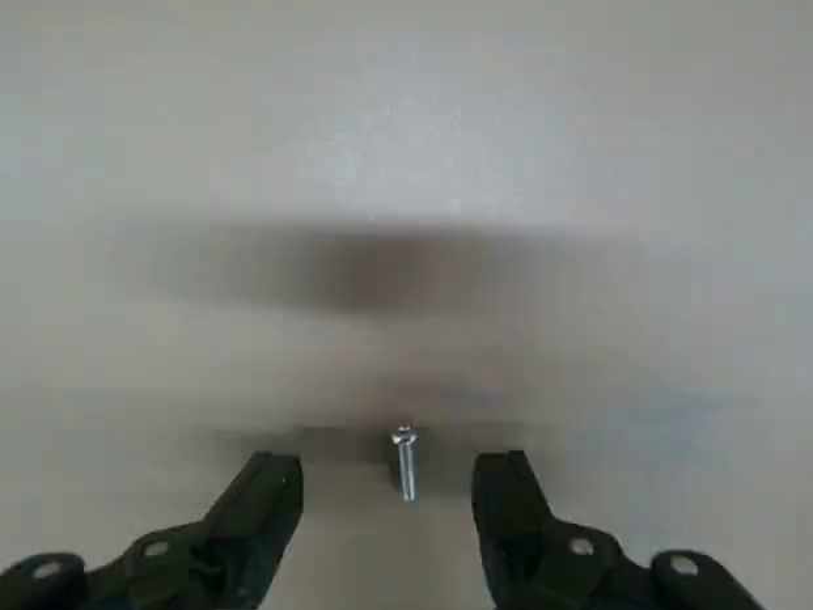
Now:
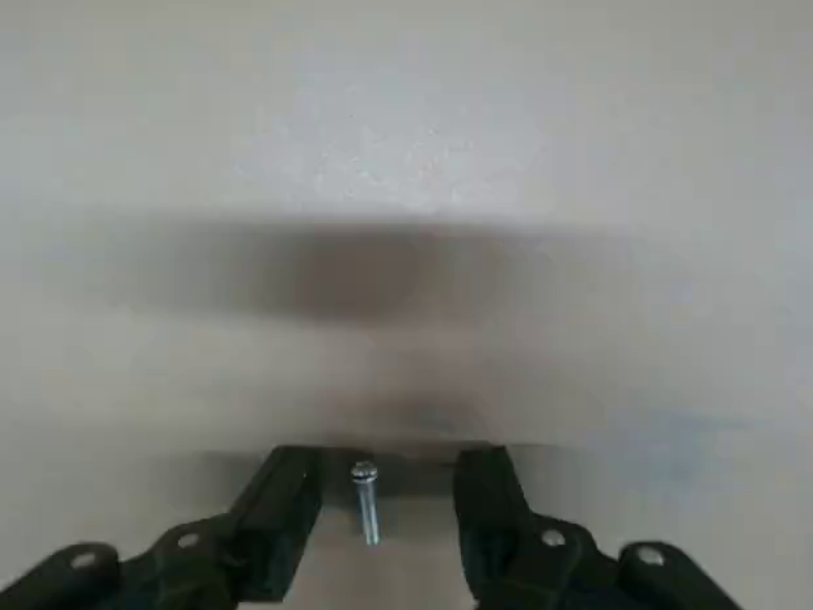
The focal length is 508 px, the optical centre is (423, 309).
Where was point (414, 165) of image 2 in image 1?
[430, 174]
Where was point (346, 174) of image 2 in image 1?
[369, 183]
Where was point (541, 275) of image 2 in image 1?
[544, 272]
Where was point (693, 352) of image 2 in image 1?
[684, 341]
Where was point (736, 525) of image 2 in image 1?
[726, 500]
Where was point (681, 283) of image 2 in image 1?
[672, 278]
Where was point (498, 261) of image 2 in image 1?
[505, 259]
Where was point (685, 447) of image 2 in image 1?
[678, 428]
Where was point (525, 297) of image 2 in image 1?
[530, 292]
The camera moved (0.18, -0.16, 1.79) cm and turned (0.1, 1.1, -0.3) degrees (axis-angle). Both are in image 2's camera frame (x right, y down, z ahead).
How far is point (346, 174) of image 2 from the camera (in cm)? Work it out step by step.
Match in image 1: (369, 183)
Lens distortion: small
Corrected for the turn = (369, 183) rotated by (-0.1, -1.1, 0.3) degrees = (360, 183)
Parallax in x = 360 - 346 = 14 px
Pixels from centre = 360 - 423 = -63 px
Depth = (focal length * move right - pixels from centre * move ahead) / parallax = (508 * 0.18 - (-63) * 1.79) / 14 = (91.44 - (-112.77)) / 14 = 204.21 / 14 = 14.6 cm
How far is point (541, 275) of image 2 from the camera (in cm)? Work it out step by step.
Match in image 1: (544, 272)
Lens distortion: small
Corrected for the turn = (544, 272) rotated by (-0.1, -1.1, 0.3) degrees = (534, 274)
Parallax in x = 534 - 541 = -7 px, too small to triangulate
Estimated depth ≈ 15.5 cm
